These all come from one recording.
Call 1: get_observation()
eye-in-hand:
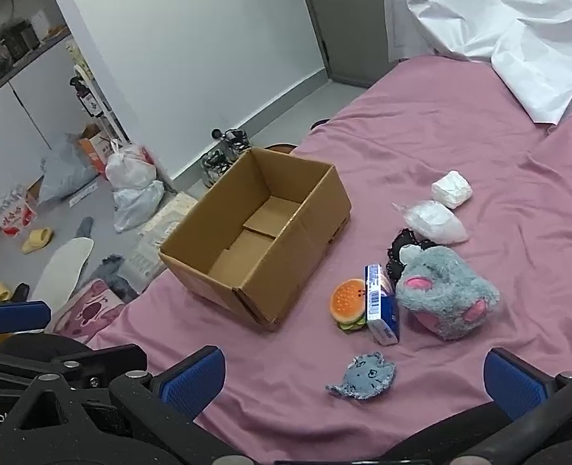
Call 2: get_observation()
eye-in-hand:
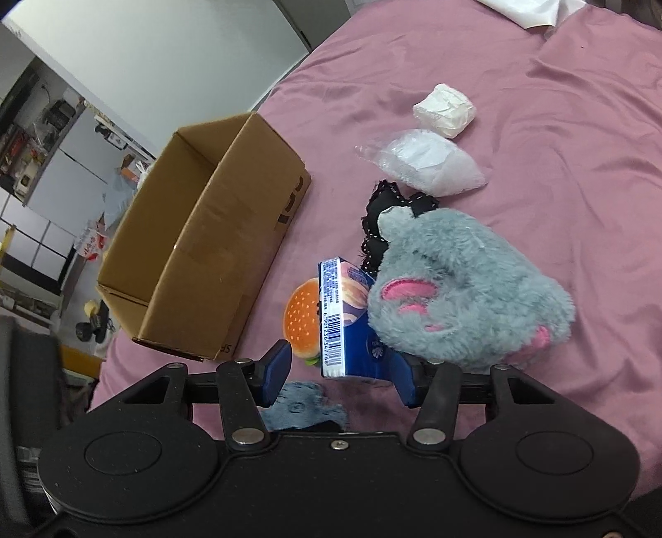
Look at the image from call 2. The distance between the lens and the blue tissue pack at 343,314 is seven inches.
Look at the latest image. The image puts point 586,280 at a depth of five inches.
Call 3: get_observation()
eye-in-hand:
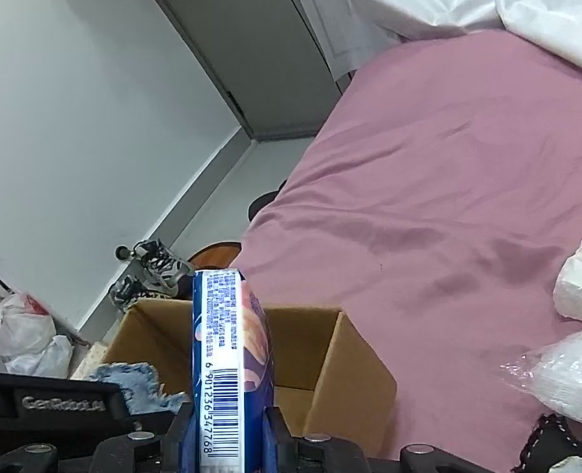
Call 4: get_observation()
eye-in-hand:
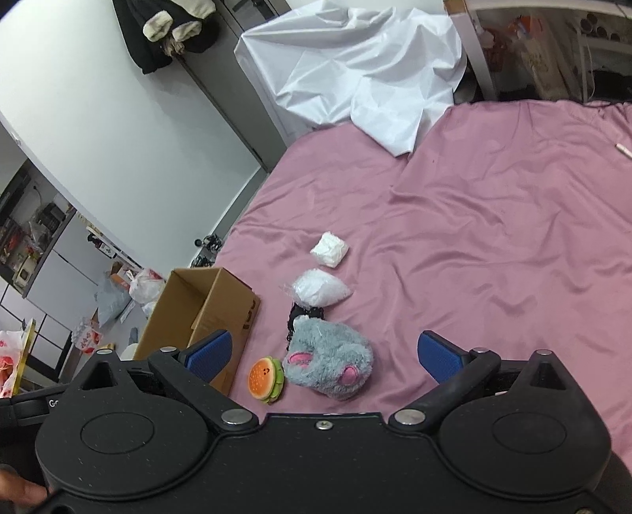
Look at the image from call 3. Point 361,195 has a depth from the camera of sixteen inches.
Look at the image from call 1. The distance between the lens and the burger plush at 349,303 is seventeen inches.
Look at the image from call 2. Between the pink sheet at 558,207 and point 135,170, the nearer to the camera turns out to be the pink sheet at 558,207.
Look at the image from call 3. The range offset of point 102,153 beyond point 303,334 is forty-one inches.
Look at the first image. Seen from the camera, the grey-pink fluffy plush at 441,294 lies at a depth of fourteen inches.
